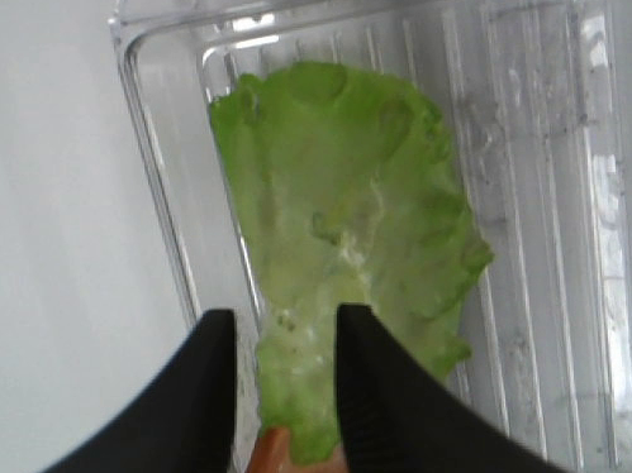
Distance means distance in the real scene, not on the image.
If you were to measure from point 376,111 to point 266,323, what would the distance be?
6.4 cm

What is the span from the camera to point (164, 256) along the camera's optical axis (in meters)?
0.21

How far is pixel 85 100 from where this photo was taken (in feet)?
0.63

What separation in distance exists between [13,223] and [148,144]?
2.16 inches

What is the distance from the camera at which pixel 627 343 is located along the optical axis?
21.1 centimetres

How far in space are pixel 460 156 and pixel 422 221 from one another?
36 mm

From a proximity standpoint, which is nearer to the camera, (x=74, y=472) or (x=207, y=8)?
(x=74, y=472)

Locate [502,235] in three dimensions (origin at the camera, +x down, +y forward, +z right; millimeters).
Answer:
(0, 200, 58)

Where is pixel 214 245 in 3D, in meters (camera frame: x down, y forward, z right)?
(0.003, 0.206, -0.033)

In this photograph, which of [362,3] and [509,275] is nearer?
[362,3]

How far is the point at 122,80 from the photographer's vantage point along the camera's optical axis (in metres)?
0.19

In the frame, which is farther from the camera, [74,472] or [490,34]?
[490,34]

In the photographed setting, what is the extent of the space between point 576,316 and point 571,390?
0.086 feet

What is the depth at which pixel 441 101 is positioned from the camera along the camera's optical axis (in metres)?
0.19

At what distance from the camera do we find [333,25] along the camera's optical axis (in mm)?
182

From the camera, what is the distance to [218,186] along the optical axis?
0.20 meters

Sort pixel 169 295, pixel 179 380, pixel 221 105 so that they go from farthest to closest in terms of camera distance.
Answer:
1. pixel 169 295
2. pixel 221 105
3. pixel 179 380

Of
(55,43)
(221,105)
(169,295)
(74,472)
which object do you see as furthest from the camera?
(169,295)

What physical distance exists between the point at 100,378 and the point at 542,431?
153 millimetres

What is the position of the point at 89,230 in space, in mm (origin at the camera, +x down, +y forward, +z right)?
(-2, 205, -76)

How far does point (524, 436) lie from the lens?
0.22 metres

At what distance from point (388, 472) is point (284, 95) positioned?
9.9 centimetres

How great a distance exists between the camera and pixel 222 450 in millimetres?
104
